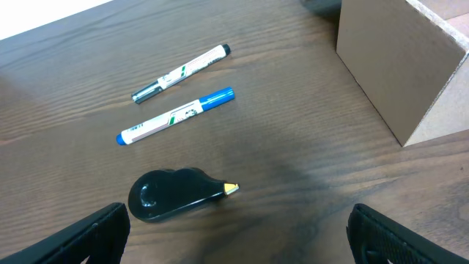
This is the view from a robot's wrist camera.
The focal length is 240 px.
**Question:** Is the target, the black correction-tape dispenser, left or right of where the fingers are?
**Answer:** My answer: left.

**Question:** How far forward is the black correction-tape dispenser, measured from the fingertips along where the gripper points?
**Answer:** Approx. 9.0 cm.

